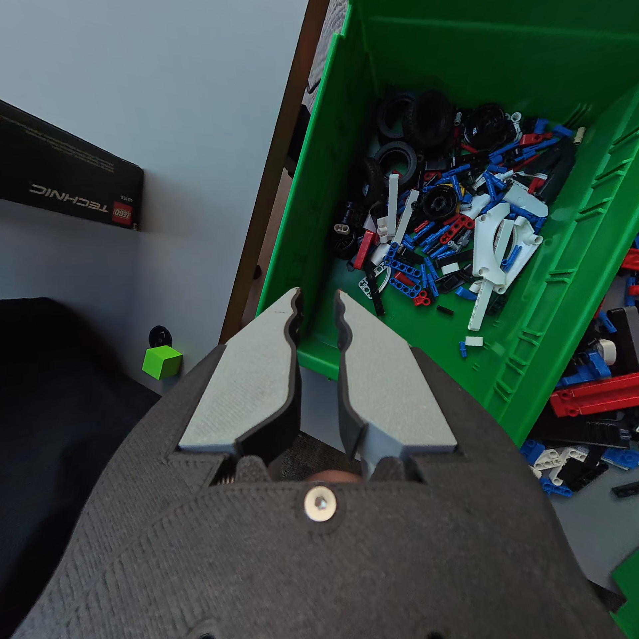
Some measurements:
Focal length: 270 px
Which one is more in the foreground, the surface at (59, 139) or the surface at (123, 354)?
The surface at (59, 139).
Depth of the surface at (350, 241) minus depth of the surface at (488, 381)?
0.043 m.
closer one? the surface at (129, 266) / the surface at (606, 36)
The surface at (606, 36).
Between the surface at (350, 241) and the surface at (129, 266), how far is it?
0.259 m.
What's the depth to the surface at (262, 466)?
0.058 m.
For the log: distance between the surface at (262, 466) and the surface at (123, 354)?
0.358 m.
